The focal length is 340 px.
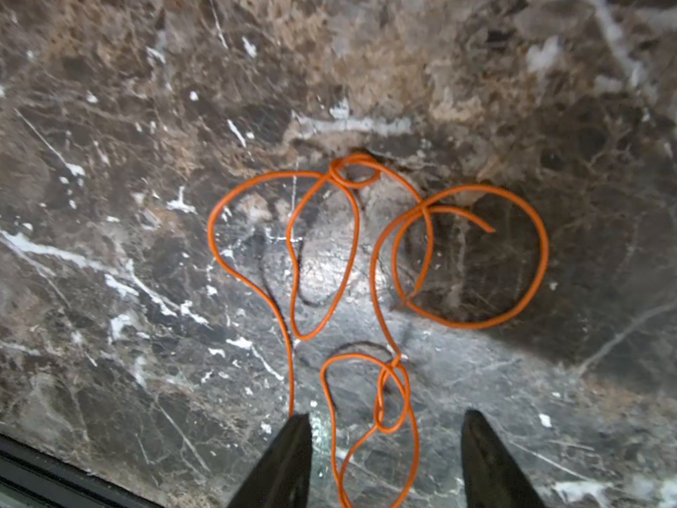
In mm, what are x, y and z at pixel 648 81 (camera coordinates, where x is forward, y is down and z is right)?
(75, -42, 80)

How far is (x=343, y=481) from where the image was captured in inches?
6.59

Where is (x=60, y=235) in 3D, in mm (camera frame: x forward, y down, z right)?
(190, -9, -134)

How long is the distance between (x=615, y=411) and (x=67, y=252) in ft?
0.812

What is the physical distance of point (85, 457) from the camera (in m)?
0.255

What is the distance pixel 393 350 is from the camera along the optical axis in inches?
5.22

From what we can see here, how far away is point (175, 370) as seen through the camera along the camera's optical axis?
189 mm

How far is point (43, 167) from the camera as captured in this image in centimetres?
17.9

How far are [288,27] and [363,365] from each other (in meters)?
0.118

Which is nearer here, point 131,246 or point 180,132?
point 180,132

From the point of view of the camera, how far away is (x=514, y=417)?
0.121m

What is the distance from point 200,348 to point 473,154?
0.149 meters

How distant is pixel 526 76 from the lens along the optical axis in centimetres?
8.7

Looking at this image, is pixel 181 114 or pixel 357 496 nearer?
pixel 181 114

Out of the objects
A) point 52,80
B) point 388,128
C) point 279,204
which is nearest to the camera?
point 388,128

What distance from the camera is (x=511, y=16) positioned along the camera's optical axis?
0.275ft

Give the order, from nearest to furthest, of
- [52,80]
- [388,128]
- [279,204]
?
1. [388,128]
2. [279,204]
3. [52,80]

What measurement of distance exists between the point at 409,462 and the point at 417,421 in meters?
0.022

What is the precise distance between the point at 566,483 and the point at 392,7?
0.544 ft

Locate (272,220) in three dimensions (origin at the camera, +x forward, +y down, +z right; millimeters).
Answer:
(136, -13, -24)

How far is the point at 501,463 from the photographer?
7.1cm

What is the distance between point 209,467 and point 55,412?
0.385ft

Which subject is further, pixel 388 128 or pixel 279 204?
pixel 279 204
